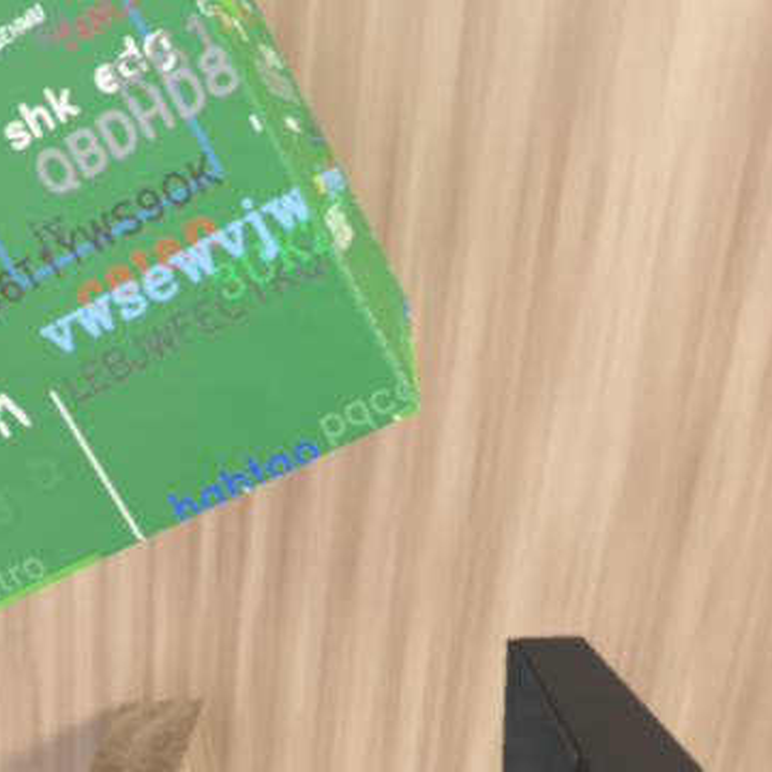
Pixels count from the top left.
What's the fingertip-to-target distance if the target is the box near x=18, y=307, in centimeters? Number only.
5.9
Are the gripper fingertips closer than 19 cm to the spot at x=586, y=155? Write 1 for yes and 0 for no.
1
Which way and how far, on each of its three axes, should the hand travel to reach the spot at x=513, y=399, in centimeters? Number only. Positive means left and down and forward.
(-6.7, -0.5, 11.5)
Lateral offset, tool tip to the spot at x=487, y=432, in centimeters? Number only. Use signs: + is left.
-6.2
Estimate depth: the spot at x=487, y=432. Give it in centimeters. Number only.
20.2
